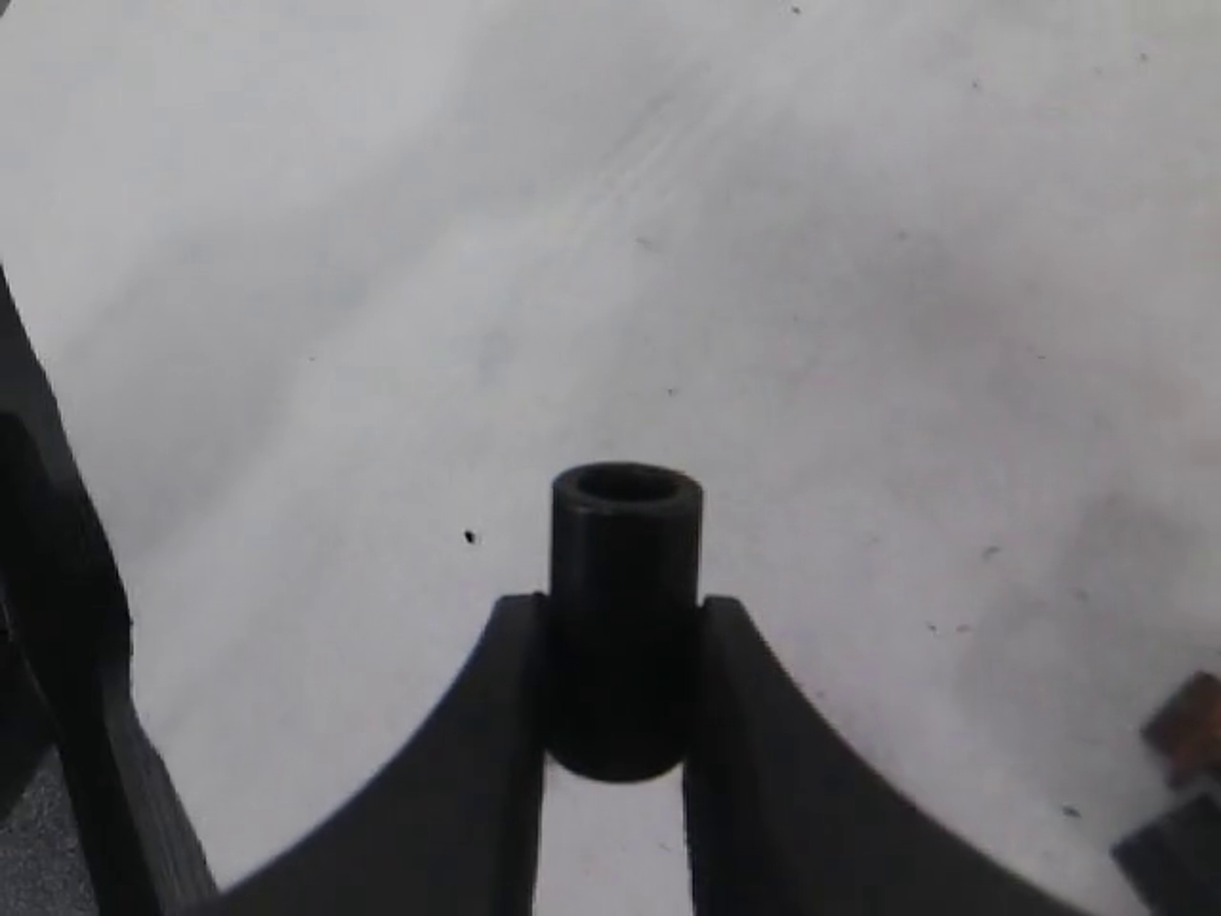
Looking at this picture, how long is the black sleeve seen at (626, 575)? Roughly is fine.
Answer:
approximately 4 cm
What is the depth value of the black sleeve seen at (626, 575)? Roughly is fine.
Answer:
approximately 11 cm
